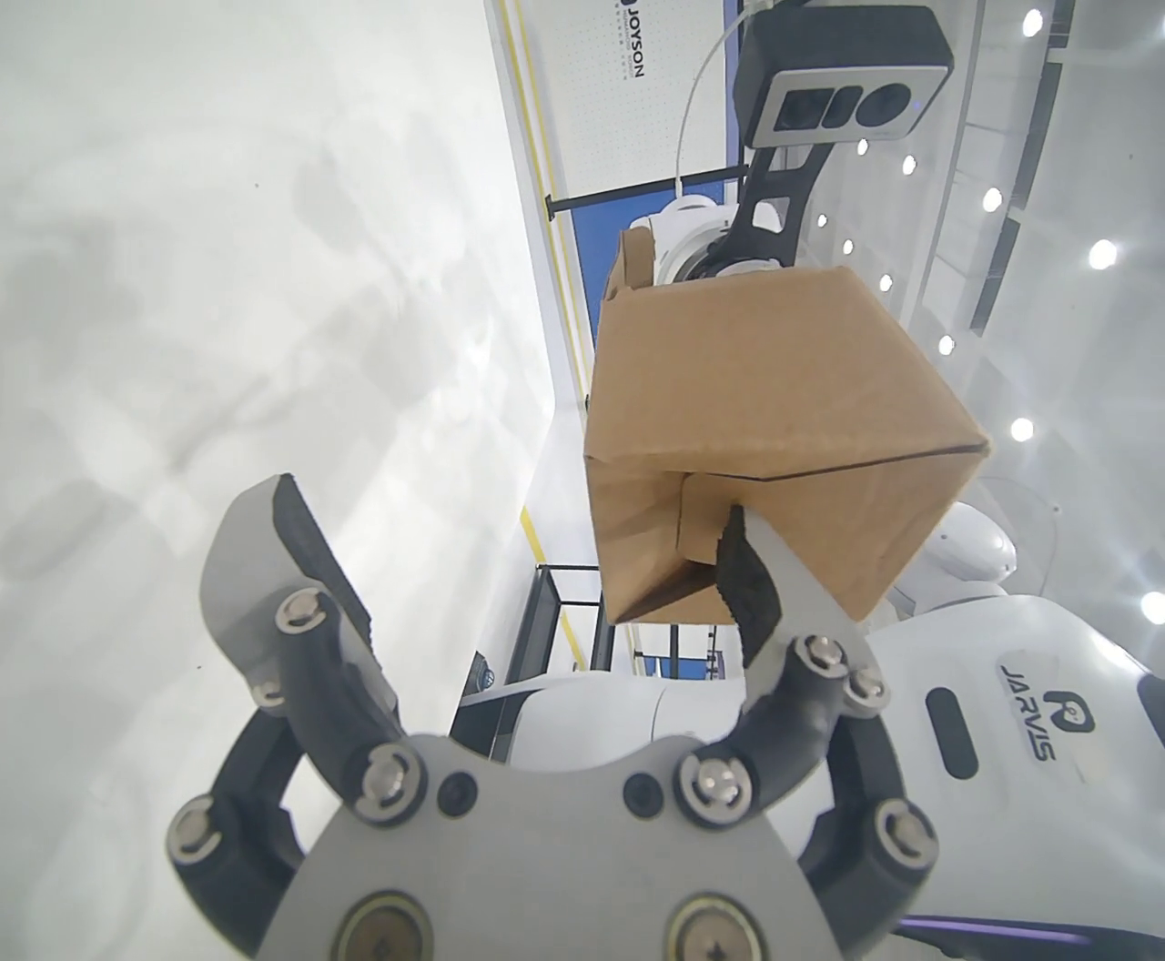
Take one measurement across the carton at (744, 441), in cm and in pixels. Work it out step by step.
Actual size ≈ 8.2 cm
Endpoints: (587, 420), (974, 473)
Size in the image = √((974 - 587)² + (473 - 420)²) = 391 px
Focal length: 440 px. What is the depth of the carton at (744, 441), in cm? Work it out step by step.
Depth = focal length · actual size / size in the image = 440 · 8.2 / 391 = 9.2 cm
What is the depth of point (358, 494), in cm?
26.4
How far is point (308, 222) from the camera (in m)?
0.221
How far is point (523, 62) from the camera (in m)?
2.241
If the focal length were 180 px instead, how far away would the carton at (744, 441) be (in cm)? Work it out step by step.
Depth = focal length · actual size / size in the image = 180 · 8.2 / 391 = 3.8 cm
